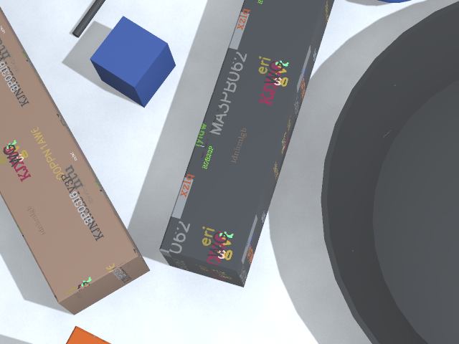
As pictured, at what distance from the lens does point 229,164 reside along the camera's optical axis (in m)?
0.569

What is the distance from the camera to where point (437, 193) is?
588 mm

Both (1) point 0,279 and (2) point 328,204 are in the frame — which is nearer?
(2) point 328,204

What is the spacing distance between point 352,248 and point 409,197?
0.168 ft

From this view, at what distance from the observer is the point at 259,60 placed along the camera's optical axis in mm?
585

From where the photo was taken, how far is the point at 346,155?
567mm

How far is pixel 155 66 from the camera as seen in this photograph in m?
0.605

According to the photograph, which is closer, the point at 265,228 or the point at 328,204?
the point at 328,204

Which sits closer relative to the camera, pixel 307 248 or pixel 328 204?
pixel 328 204

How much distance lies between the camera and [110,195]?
611mm

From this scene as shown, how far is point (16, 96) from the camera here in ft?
1.951

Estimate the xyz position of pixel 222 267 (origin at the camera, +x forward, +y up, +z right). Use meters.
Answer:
(0.553, -0.049, -0.003)

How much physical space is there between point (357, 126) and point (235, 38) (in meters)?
0.083

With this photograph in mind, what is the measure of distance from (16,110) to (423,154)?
22.4cm

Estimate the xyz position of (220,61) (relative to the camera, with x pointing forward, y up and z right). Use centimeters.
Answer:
(62.9, 6.4, -0.5)

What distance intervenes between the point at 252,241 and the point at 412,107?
0.385 feet

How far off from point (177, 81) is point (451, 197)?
16.9cm

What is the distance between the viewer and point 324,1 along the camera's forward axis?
594mm

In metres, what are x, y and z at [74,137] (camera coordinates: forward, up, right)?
(0.619, 0.020, -0.088)

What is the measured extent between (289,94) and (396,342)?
14.1 centimetres

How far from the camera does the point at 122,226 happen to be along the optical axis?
0.574 m
